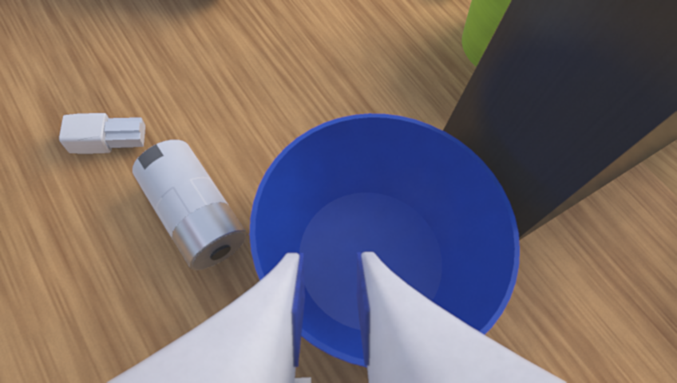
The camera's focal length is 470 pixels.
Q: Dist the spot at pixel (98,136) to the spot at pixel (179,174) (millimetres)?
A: 49 millimeters
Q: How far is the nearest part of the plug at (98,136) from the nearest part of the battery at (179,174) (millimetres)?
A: 17 millimeters
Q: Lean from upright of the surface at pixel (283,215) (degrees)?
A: 29°
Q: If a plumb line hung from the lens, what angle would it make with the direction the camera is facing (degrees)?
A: 27°
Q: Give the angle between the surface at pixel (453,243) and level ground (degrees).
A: 56°
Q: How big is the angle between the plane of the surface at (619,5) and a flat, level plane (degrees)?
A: 90°
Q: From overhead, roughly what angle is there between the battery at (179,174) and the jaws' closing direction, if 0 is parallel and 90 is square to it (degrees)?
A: 55°
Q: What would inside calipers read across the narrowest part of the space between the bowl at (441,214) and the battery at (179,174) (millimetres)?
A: 10 millimeters
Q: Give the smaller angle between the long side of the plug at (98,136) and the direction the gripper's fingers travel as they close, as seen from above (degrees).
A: 5°
